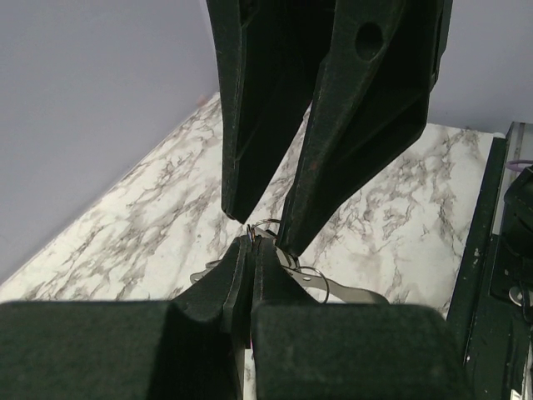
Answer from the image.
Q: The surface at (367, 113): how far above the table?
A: about 393 millimeters
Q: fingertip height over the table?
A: about 343 millimeters
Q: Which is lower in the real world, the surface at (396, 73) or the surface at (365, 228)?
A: the surface at (365, 228)
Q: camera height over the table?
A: about 464 millimeters
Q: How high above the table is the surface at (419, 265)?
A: about 0 millimeters
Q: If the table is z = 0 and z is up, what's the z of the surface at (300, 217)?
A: about 371 millimeters
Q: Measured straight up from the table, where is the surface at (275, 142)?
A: about 368 millimeters
